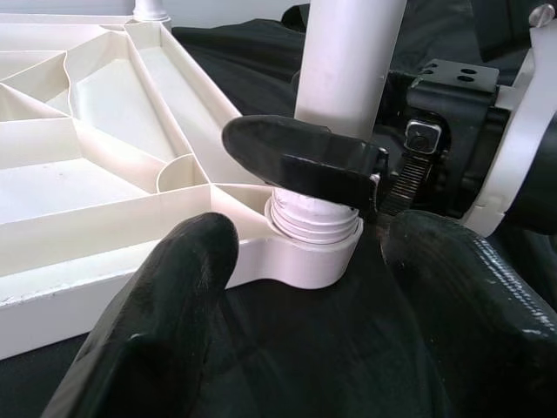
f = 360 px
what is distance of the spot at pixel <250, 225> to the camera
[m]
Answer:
0.12
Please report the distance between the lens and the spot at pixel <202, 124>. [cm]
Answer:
19
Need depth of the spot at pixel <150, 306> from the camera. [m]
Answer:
0.06
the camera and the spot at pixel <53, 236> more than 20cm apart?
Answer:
No.
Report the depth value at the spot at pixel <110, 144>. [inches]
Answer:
6
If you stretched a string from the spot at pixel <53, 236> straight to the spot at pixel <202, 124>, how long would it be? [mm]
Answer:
105
